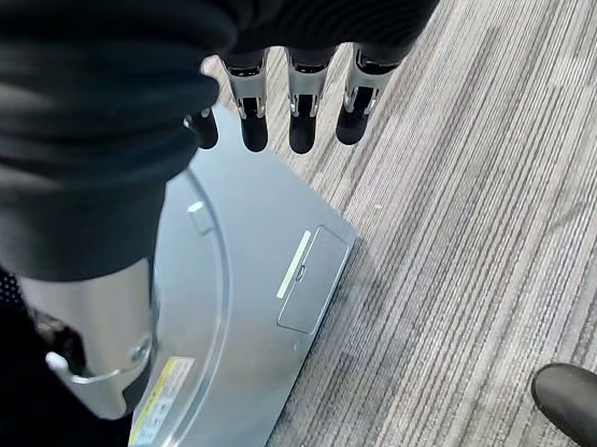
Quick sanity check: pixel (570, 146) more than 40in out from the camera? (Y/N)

N.

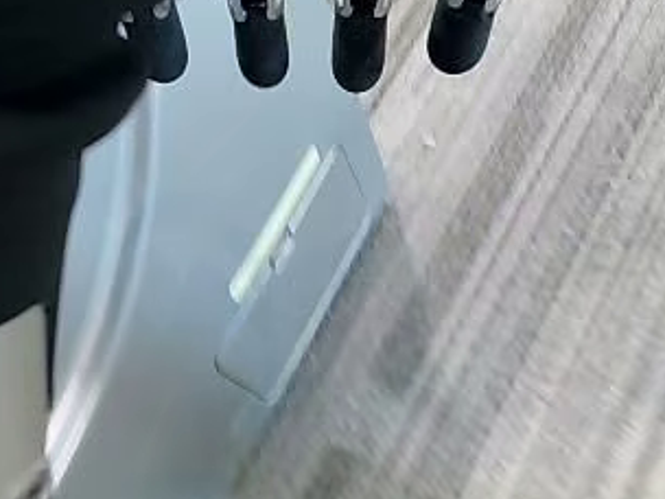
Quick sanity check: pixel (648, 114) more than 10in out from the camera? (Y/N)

Y.

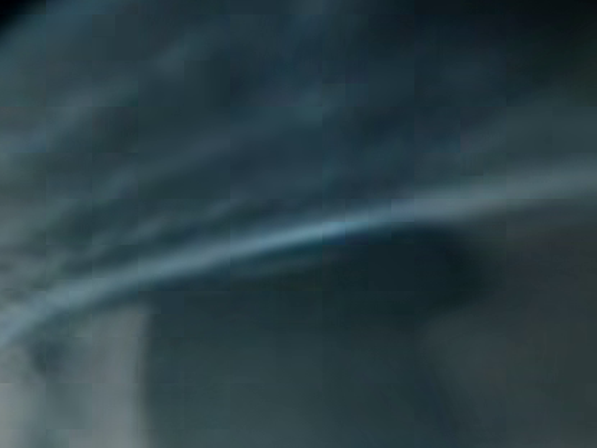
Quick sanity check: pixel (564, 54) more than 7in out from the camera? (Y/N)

N.

